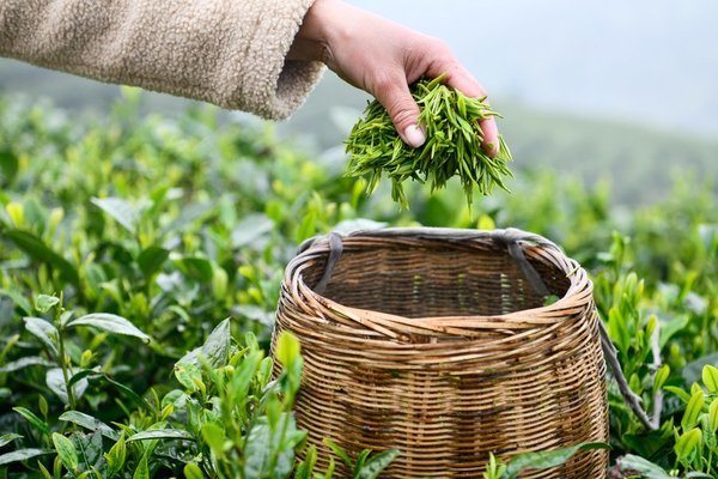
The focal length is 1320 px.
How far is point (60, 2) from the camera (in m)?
1.087
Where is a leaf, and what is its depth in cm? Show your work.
Pixel: (110, 325)
Edge pixels: (70, 321), (148, 337)
Size in pixels = √((148 - 70)² + (337 - 321)²) = 80 px
True size ≈ 6.3 cm
Depth = focal length · true size / size in pixels = 1320 · 6.3 / 80 = 104.0 cm
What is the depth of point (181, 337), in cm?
123.7
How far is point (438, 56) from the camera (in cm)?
101.6
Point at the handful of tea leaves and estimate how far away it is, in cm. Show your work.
Pixel: (437, 149)
Edge pixels: (346, 144), (505, 145)
Size in pixels = √((505 - 346)² + (145 - 144)²) = 159 px
True size ≈ 12.2 cm
Depth = focal length · true size / size in pixels = 1320 · 12.2 / 159 = 101.3 cm
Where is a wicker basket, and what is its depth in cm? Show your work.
Pixel: (448, 349)
Edge pixels: (278, 310), (603, 384)
Size in pixels = √((603 - 278)² + (384 - 310)²) = 333 px
True size ≈ 23.3 cm
Depth = focal length · true size / size in pixels = 1320 · 23.3 / 333 = 92.4 cm
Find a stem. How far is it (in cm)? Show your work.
Pixel: (65, 370)
Edge pixels: (59, 328), (72, 410)
Size in pixels = √((72 - 59)² + (410 - 328)²) = 83 px
True size ≈ 6.6 cm
Depth = focal length · true size / size in pixels = 1320 · 6.6 / 83 = 105.0 cm
